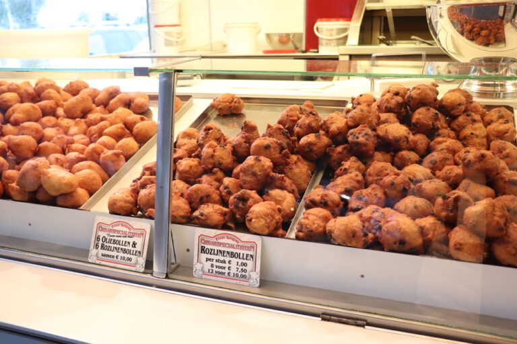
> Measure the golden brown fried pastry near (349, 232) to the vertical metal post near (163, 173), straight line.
about 444 mm
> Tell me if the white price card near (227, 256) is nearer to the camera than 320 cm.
yes
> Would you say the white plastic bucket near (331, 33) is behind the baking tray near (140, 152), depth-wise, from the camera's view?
yes
